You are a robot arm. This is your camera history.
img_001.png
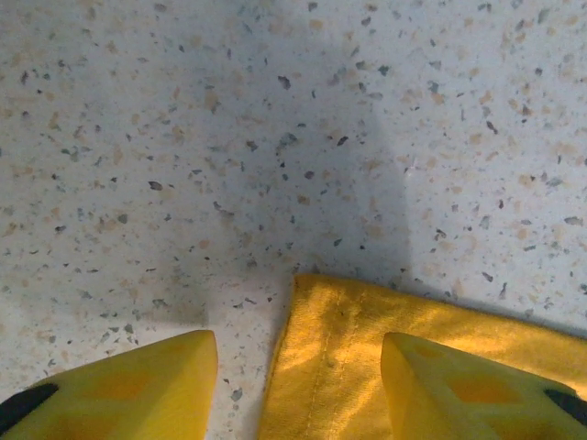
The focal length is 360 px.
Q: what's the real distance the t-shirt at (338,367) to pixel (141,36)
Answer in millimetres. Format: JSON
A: {"value_mm": 106}
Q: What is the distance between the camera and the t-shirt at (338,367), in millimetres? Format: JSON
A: {"value_mm": 104}
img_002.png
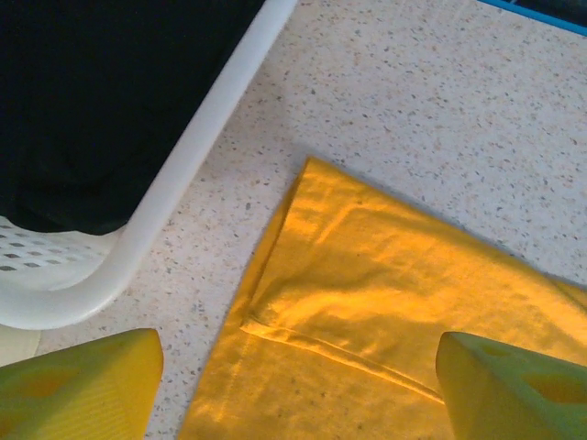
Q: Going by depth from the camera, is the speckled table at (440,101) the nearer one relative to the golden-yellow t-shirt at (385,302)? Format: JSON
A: {"value": false}
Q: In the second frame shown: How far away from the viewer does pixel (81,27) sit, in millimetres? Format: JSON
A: {"value_mm": 200}
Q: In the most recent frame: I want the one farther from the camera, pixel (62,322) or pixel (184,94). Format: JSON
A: {"value": "pixel (184,94)"}
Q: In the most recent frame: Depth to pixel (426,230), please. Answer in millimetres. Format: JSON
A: {"value_mm": 246}
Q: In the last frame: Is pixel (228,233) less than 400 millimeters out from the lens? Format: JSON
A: {"value": true}
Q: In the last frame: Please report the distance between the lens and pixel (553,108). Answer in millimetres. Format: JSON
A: {"value_mm": 289}
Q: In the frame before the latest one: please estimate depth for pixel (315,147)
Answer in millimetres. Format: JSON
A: {"value_mm": 96}
